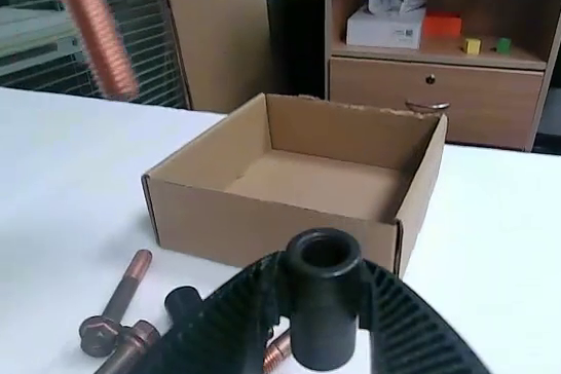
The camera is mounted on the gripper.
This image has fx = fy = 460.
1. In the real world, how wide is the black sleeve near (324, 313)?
1.8 cm
